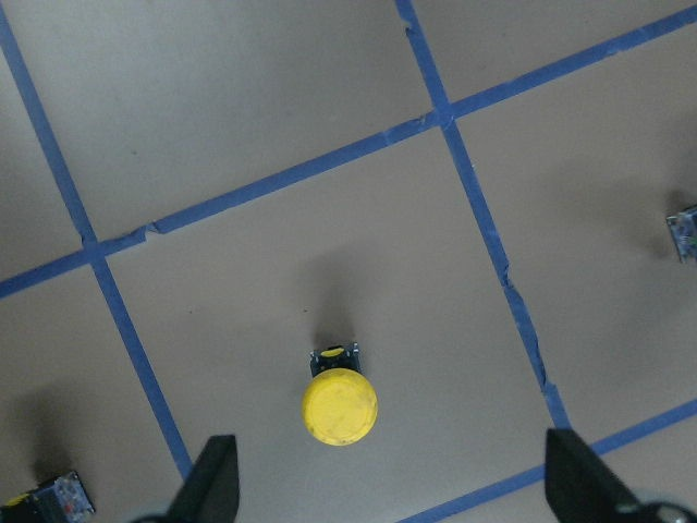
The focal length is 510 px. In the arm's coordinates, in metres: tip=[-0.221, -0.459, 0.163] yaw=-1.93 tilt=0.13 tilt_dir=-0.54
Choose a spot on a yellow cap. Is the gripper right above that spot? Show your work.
Yellow cap: at (340, 402)
Going straight down, the gripper lands at: (365, 354)
Gap right in the image: about -0.016 m
Gap up in the image: about -0.011 m
Image right, in the arm's axes = (cos(yaw), sin(yaw)) = (cos(-1.93), sin(-1.93)) = (-0.352, -0.936)
Image up, in the arm's axes = (-sin(yaw), cos(yaw)) = (0.936, -0.352)
Move = gap right * image right + gap up * image up = -0.016 * (-0.352, -0.936) + (-0.011) * (0.936, -0.352) = (-0.005, 0.019) m
Target = tip + move = (-0.221, -0.459) + (-0.005, 0.019) = (-0.226, -0.440) m
Distance to move = sqrt((-0.005)^2 + 0.019^2) = 0.01965 m
Lined up (within 0.02 m)? 0.01965 < 0.02, so yes
